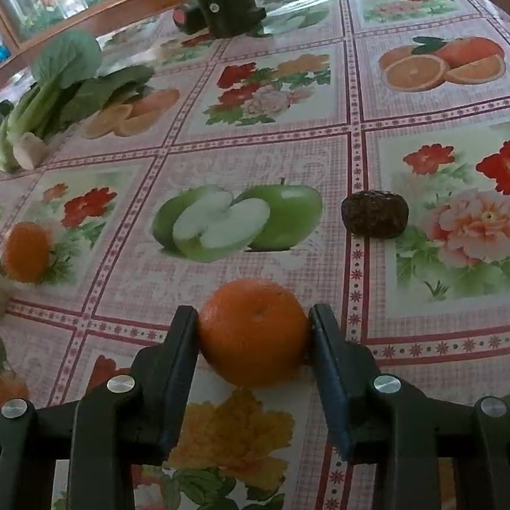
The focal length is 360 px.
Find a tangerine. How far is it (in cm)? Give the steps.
Pixel: (253, 323)
Opposite edges: (198, 333), (309, 333)
Apparent size = 309 - 198 = 111 px
True size ≈ 3.4 cm
Distance from the camera = focal length · true size / apparent size = 360 · 3.4 / 111 = 11.0 cm
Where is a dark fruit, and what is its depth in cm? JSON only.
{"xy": [368, 213], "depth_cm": 13.4}
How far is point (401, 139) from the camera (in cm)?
16.7
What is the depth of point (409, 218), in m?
0.14
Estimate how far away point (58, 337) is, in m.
0.16
